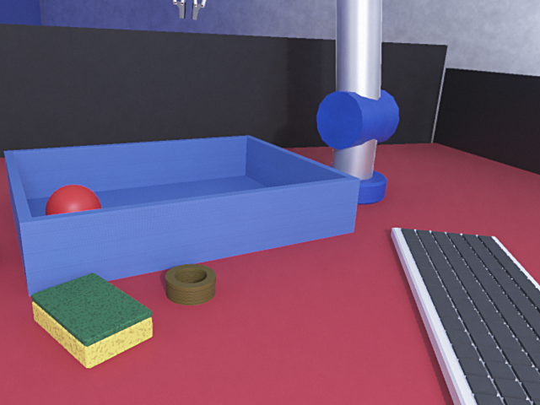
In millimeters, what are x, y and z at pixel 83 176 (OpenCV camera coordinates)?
(-288, -40, 705)

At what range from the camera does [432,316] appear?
1.373ft

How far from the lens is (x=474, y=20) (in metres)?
2.36

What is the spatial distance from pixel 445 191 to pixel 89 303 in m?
0.66

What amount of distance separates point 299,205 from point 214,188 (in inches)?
9.49

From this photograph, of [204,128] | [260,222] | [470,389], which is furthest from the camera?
[204,128]

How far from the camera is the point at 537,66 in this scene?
2.28 metres

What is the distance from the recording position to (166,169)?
0.77 m

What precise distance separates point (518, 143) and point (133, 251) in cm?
89.9

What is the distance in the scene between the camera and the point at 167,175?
2.551ft

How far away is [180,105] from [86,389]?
0.79 metres

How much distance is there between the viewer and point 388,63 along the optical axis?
118.7 centimetres

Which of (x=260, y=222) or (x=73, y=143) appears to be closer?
(x=260, y=222)

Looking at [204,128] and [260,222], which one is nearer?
[260,222]

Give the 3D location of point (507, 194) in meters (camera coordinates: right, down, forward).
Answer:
(0.421, -0.014, 0.844)

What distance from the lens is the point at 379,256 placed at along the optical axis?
564 millimetres

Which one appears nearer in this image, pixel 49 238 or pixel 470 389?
pixel 470 389

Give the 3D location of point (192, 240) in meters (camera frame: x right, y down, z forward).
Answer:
(-0.085, 0.041, 0.506)

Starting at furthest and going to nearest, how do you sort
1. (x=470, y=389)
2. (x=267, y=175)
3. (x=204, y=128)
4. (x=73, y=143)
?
1. (x=204, y=128)
2. (x=73, y=143)
3. (x=267, y=175)
4. (x=470, y=389)

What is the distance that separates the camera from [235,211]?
52.4 centimetres

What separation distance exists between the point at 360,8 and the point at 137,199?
1.425ft

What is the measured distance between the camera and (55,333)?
368 millimetres

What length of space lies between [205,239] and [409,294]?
0.22m
